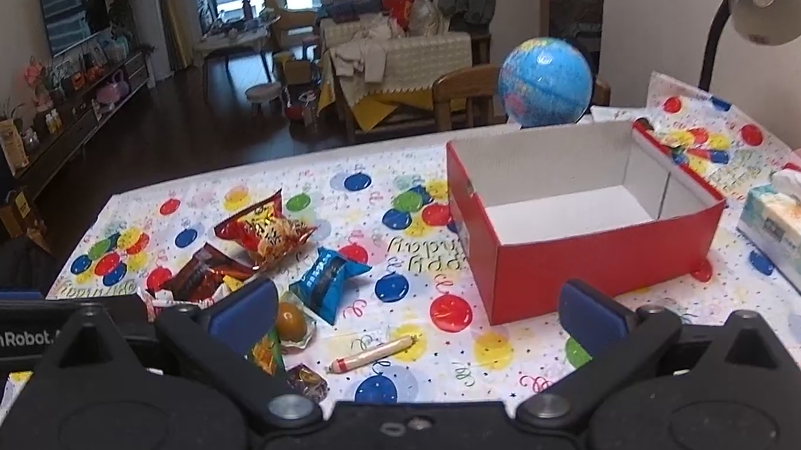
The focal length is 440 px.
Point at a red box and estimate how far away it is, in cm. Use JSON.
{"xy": [596, 203], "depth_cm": 58.5}
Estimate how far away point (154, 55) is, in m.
3.903
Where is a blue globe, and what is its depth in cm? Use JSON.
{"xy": [545, 79], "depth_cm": 55.0}
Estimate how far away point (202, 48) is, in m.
3.139
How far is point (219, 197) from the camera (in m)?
0.654
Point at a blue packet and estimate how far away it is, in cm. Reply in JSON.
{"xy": [318, 287], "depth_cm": 43.7}
